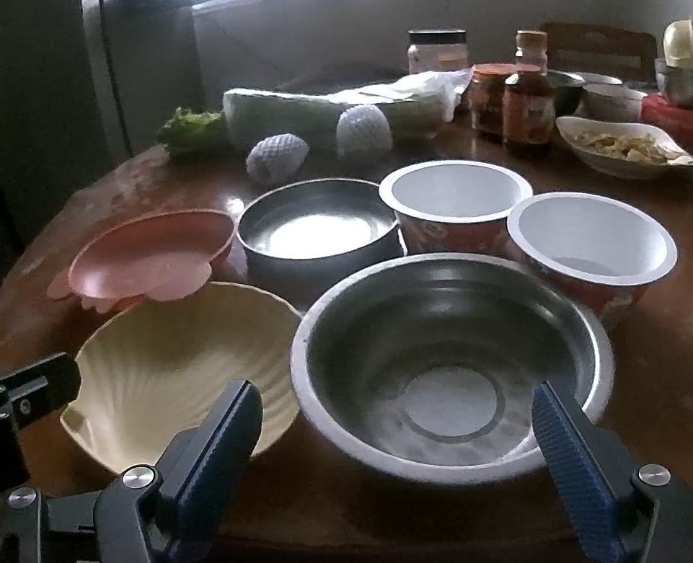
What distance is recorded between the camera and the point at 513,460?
0.456 feet

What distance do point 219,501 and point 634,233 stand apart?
285 millimetres

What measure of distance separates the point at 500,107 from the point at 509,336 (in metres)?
0.379

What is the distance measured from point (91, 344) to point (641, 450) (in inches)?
12.32

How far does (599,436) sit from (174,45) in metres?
1.451

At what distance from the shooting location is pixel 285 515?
0.581ft

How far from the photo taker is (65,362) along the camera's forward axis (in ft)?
0.471

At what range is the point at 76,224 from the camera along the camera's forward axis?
470 millimetres

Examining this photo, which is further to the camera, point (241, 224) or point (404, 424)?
point (241, 224)

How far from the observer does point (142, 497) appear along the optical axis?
69mm

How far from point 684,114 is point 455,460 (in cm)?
54.1

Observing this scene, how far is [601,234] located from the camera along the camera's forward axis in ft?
0.892

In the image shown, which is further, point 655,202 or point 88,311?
point 655,202

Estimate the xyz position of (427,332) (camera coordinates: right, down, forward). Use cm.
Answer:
(4.5, 2.9, 24.5)

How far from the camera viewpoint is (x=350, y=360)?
22.5cm

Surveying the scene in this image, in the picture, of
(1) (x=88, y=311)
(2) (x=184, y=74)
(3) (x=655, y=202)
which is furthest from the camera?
(2) (x=184, y=74)

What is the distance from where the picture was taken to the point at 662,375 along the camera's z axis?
0.667ft

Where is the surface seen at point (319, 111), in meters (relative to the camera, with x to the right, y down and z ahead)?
(-0.035, -0.199, 0.498)

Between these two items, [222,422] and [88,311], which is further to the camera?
[88,311]

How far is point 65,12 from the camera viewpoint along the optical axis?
71.7 cm

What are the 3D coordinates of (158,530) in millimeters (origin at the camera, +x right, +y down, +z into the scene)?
(-35, 45, 67)

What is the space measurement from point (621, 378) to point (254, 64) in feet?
4.908

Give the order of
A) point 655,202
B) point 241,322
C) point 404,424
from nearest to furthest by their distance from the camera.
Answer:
point 404,424 < point 241,322 < point 655,202
